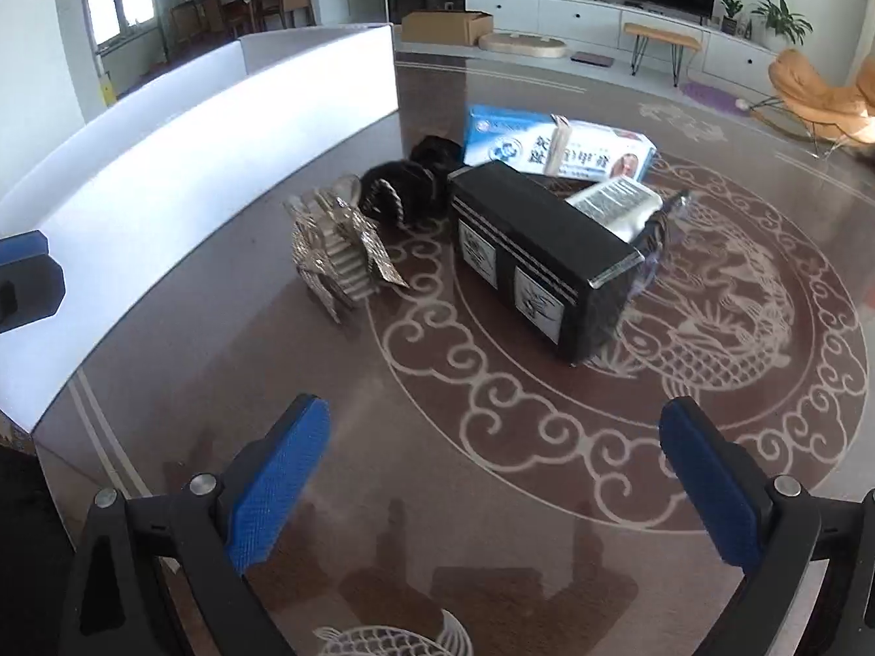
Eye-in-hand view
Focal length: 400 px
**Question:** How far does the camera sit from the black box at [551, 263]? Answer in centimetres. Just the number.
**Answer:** 17

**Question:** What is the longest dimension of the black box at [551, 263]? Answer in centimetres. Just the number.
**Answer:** 10

